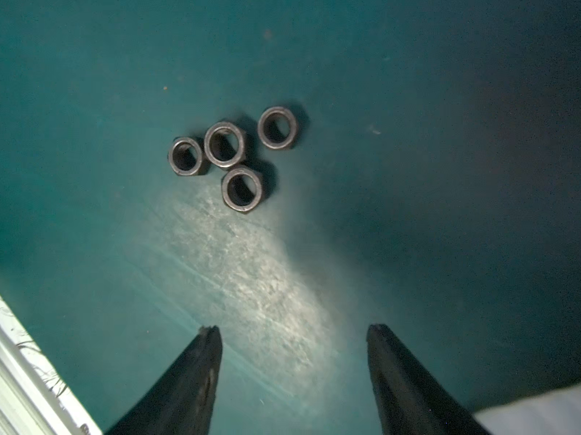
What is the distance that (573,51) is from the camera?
0.386 ft

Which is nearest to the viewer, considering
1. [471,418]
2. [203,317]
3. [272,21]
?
[471,418]

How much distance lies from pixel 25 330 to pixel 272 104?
0.227 meters

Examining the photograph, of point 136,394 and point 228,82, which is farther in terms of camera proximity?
point 136,394

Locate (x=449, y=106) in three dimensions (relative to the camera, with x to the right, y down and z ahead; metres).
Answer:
(0.082, -0.054, 0.126)

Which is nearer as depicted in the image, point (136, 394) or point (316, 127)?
point (316, 127)

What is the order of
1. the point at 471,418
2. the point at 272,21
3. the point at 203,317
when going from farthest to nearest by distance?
1. the point at 203,317
2. the point at 272,21
3. the point at 471,418

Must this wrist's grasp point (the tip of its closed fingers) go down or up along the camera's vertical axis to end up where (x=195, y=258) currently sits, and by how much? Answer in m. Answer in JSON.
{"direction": "up", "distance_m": 0.025}

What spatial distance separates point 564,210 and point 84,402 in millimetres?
317

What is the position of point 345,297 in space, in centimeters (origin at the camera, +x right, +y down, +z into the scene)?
(3.2, 4.3, 14.4)

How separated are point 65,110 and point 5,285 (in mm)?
125

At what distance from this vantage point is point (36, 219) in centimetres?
16.2

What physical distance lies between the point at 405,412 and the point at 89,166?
199 millimetres

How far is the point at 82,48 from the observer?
5.68 inches

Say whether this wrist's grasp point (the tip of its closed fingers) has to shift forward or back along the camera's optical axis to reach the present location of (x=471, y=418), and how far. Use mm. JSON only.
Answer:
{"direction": "back", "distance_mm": 37}

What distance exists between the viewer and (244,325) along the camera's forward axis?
6.05 inches

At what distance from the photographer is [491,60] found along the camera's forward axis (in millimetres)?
122

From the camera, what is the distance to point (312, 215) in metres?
0.141

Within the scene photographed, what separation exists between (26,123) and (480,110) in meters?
0.270

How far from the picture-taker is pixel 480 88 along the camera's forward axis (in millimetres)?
124

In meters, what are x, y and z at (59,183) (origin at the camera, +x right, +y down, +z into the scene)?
(-0.152, -0.021, 0.157)

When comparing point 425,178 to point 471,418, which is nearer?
point 471,418

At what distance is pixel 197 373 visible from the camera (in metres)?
0.073

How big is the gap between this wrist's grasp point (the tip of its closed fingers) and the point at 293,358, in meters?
0.065

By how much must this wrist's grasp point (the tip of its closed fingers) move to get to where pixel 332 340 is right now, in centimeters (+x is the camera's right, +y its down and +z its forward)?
(2.2, 2.0, 5.3)

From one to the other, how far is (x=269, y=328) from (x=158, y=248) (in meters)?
0.085

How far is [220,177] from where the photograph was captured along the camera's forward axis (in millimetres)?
144
